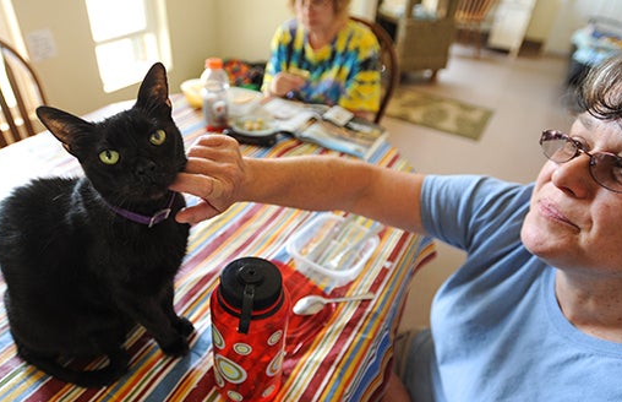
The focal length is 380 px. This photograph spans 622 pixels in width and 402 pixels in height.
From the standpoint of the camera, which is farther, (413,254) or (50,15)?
(50,15)

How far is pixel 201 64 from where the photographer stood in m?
3.13

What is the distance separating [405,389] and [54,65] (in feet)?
7.48

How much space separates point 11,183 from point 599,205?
126 cm

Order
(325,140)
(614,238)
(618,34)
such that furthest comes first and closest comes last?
(618,34) > (325,140) > (614,238)

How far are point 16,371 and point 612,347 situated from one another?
92 cm

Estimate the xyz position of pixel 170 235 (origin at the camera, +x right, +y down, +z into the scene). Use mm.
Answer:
(-238, 59, 619)

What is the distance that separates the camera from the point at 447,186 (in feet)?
2.73

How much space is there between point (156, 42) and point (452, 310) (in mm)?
2708

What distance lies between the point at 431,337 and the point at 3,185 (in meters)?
1.16

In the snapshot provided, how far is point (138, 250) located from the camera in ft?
1.90

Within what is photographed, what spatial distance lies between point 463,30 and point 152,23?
16.2 ft

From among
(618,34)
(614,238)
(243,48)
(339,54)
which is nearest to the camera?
(614,238)

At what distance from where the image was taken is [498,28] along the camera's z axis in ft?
18.3

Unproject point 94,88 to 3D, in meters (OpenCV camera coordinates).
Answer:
(-1.32, -0.68, 2.23)

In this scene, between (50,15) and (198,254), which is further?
(50,15)

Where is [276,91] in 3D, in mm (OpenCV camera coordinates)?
(-149, -443, 1554)

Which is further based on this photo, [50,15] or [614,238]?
[50,15]

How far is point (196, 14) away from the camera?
9.50ft

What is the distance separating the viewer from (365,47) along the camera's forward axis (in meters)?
1.73

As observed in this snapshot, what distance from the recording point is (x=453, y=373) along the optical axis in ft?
2.45

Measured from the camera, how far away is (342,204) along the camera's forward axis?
0.85 m

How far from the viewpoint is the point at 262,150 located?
1202mm
